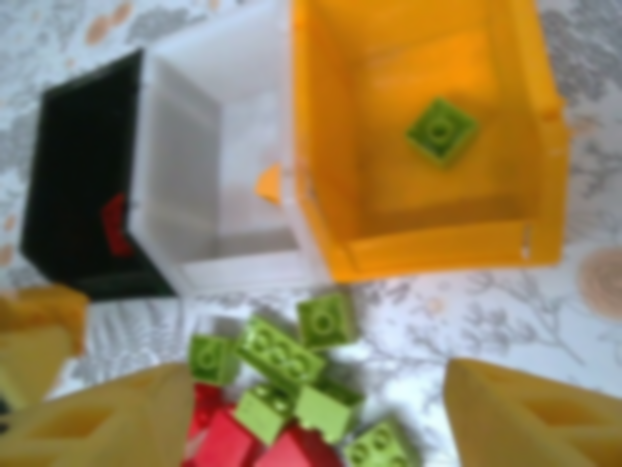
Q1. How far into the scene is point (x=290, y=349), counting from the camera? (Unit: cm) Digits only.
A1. 25.7

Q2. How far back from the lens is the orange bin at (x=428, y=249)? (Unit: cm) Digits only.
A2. 20.1

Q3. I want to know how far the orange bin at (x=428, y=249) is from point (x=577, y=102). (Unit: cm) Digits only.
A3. 13.0

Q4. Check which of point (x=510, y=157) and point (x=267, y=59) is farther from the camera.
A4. point (x=267, y=59)

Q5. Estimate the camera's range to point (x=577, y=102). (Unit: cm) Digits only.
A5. 22.2

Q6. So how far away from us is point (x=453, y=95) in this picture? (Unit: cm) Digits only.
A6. 25.0

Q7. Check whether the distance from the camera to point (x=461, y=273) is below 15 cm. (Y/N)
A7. N

